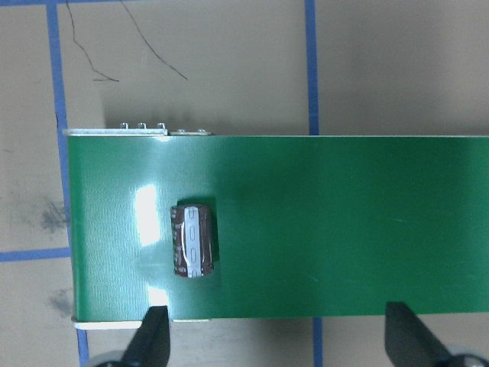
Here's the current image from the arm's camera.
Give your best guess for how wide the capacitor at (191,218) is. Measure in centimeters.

3.1 centimeters

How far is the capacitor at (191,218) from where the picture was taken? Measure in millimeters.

278 millimeters

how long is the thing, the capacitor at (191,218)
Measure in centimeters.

5.8 centimeters

